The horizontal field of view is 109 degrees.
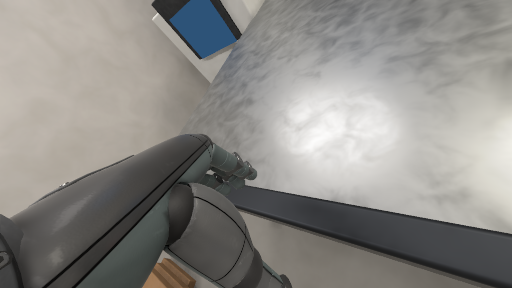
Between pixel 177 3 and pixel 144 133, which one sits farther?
pixel 144 133

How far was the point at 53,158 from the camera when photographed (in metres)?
1.867

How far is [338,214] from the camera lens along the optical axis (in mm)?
255

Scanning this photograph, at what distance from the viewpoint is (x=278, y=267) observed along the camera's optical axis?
1098mm

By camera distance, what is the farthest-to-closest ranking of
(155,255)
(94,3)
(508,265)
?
1. (94,3)
2. (508,265)
3. (155,255)

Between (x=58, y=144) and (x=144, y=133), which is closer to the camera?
(x=58, y=144)

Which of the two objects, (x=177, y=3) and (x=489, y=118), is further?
(x=177, y=3)

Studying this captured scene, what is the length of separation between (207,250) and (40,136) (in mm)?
2698

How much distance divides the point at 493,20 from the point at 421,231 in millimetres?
421

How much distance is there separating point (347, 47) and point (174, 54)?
2.972m

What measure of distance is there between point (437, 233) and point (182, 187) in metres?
0.259

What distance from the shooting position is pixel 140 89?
247.3 cm

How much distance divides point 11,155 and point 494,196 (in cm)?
287.8

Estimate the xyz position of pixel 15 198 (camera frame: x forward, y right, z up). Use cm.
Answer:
(168.6, -218.8, -49.6)

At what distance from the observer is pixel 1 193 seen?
5.343 ft

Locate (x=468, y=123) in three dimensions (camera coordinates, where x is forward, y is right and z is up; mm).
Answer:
(269, 308, 30)

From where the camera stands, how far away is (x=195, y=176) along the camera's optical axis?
0.103 metres

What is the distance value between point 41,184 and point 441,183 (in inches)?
111.38

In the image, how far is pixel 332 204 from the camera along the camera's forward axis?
0.876 feet

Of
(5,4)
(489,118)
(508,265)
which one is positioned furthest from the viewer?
(5,4)

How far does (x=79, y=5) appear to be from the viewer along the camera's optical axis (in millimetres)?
2023

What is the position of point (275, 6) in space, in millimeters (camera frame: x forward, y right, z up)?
(1097, 115, 814)

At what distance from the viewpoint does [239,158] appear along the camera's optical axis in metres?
0.195
